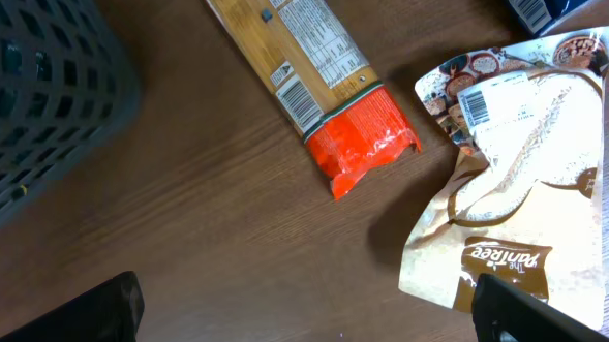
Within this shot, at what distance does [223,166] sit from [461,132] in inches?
8.78

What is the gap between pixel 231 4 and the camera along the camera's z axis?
0.297 m

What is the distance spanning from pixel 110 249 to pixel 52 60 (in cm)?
22.6

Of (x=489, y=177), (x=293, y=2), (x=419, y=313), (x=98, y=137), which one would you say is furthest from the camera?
(x=98, y=137)

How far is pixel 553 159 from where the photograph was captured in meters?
0.251

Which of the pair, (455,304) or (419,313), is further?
(419,313)

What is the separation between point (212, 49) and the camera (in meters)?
0.335

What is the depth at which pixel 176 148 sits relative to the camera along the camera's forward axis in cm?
35.5

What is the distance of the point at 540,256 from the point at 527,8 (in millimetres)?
187

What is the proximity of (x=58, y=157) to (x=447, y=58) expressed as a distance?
37.1 cm

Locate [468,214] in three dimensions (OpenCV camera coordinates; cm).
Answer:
(13.1, 3.5, 26.5)

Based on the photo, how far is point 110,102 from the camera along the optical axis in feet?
1.006

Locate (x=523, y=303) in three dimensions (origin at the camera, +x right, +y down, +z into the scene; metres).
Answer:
(0.049, 0.029, 0.074)

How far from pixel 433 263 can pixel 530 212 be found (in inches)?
3.35

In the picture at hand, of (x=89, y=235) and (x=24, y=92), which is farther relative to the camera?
(x=89, y=235)

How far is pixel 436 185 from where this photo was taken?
0.294 meters

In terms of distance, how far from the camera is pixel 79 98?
0.888 ft

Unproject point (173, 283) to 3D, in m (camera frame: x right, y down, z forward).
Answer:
(-0.144, 0.123, 0.369)

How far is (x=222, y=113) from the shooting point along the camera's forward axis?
338mm

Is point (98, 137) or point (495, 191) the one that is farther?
point (98, 137)

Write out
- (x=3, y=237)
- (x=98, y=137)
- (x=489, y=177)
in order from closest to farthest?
(x=489, y=177)
(x=98, y=137)
(x=3, y=237)

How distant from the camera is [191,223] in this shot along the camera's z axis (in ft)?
1.173

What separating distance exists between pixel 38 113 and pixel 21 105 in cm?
1.6
